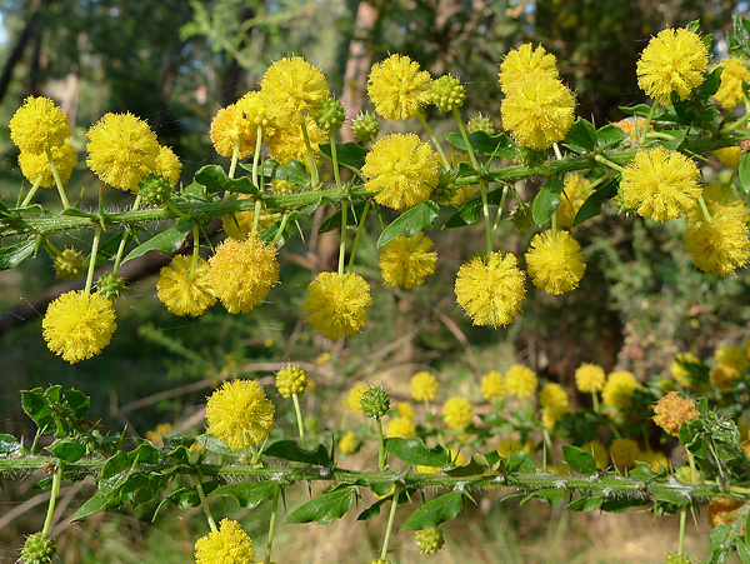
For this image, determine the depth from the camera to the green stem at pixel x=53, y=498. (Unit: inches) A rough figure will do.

4 inches

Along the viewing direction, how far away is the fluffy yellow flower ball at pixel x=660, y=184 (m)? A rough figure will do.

0.11 meters

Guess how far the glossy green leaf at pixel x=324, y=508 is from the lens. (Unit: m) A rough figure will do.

0.12 meters

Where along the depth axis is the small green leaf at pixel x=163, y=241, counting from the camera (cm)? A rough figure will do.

11 centimeters

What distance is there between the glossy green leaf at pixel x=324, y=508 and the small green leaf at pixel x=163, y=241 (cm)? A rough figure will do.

5 centimeters

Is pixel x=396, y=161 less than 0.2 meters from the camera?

yes

